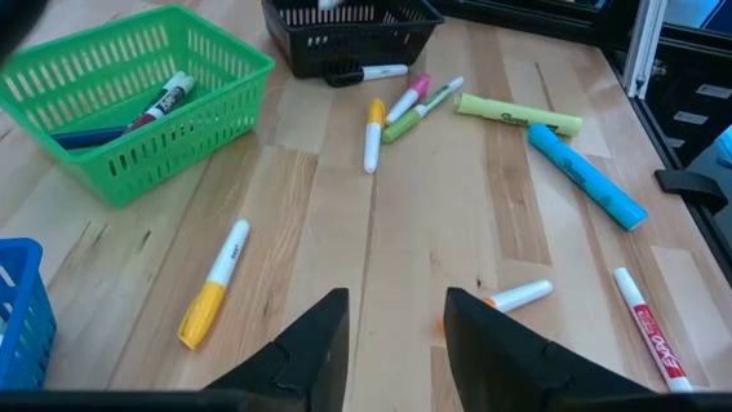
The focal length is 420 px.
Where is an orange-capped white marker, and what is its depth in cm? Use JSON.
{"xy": [377, 105], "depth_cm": 36.1}
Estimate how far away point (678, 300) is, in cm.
29.3
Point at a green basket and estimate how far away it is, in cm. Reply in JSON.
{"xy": [79, 84], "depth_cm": 29.7}
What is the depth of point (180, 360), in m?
0.217
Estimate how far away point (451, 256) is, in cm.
28.6
